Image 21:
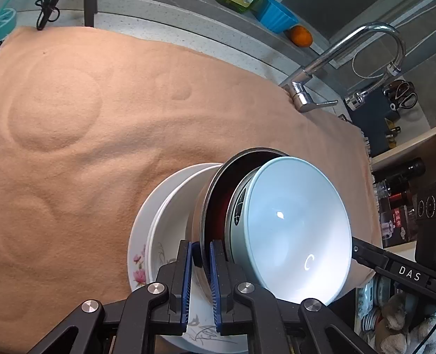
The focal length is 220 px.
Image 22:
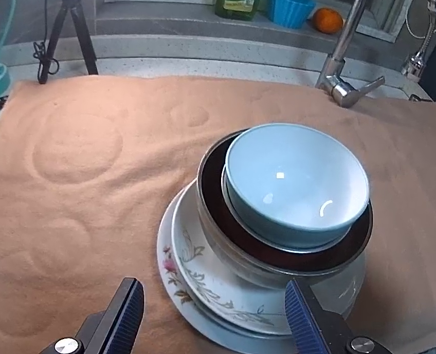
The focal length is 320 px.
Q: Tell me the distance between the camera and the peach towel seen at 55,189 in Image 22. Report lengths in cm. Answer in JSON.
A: {"estimate_cm": 32.1}
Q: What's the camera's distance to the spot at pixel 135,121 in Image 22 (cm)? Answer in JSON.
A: {"estimate_cm": 41.1}
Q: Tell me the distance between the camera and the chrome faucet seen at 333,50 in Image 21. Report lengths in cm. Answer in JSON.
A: {"estimate_cm": 32.8}
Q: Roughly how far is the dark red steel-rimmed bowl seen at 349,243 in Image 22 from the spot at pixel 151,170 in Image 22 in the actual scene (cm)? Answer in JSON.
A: {"estimate_cm": 23.2}
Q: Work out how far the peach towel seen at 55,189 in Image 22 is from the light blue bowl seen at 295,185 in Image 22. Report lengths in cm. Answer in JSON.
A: {"estimate_cm": 25.5}
